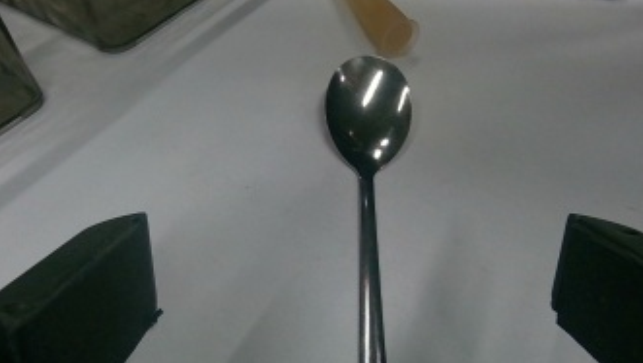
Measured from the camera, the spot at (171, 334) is 12.4 cm away.
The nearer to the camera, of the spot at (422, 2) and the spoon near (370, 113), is the spoon near (370, 113).
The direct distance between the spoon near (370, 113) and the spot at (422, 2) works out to 12.0 cm.
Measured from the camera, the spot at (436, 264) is 14.6 cm away.
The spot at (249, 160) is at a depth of 17.0 cm.
